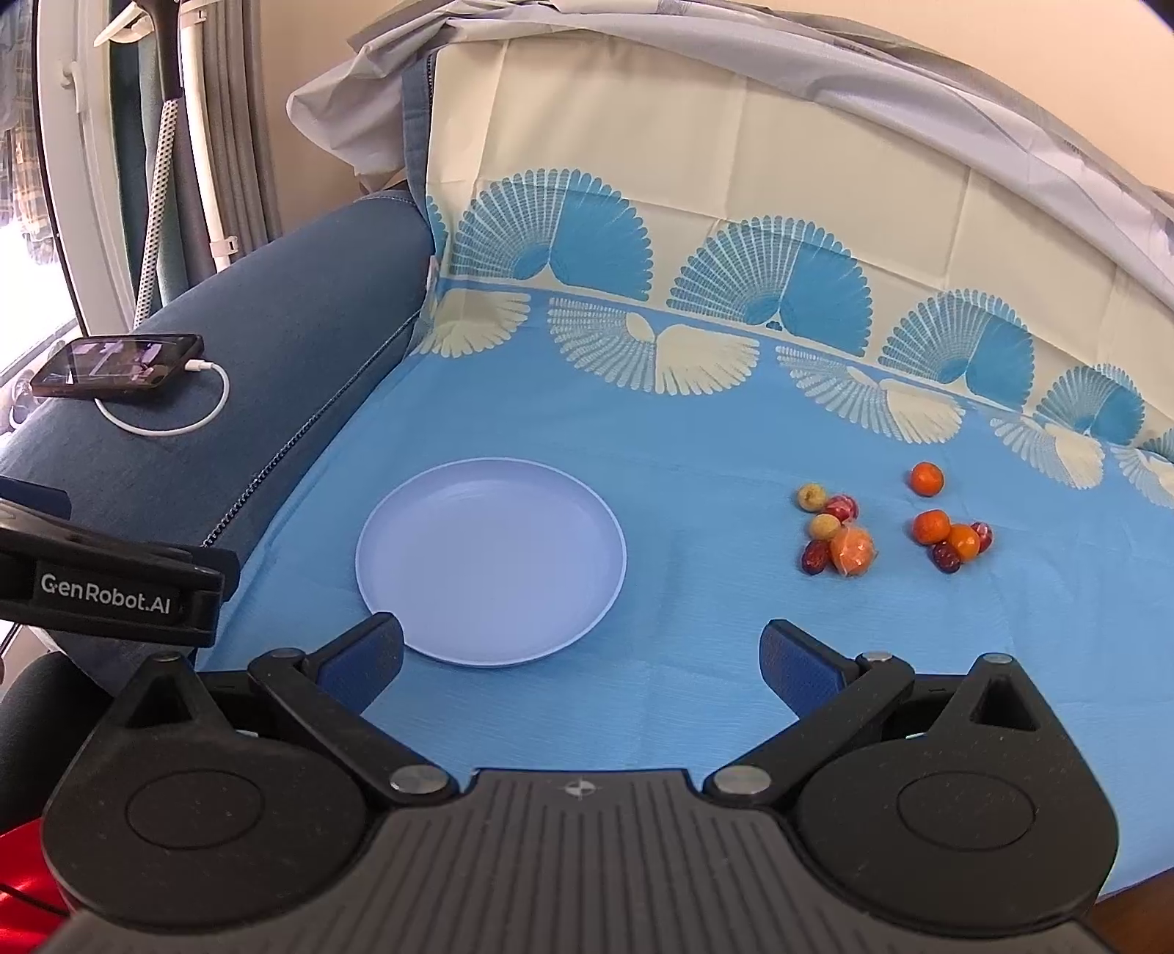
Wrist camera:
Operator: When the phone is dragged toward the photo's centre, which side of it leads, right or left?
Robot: right
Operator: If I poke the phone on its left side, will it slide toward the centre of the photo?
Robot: yes
